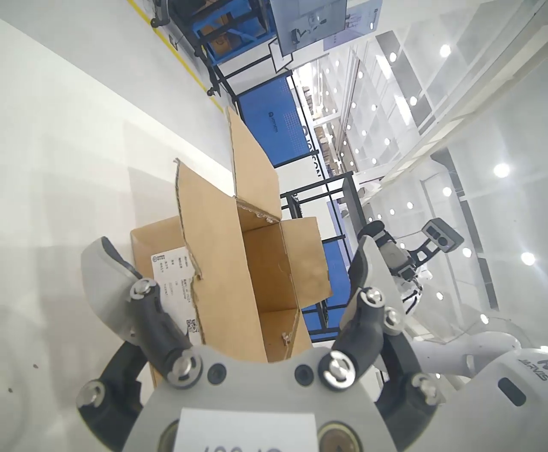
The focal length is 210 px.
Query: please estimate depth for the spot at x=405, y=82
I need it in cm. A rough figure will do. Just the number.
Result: 389
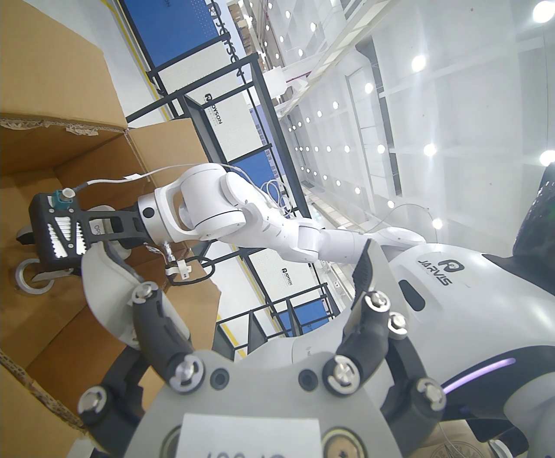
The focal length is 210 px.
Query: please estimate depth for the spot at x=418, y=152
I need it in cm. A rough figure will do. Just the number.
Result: 425
